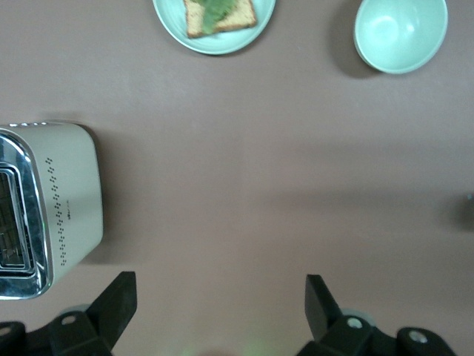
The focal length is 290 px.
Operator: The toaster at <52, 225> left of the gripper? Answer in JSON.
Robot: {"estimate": true}
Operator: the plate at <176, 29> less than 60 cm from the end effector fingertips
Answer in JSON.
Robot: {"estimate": true}
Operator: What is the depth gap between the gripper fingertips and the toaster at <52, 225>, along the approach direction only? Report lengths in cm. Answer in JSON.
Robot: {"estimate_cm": 24.0}
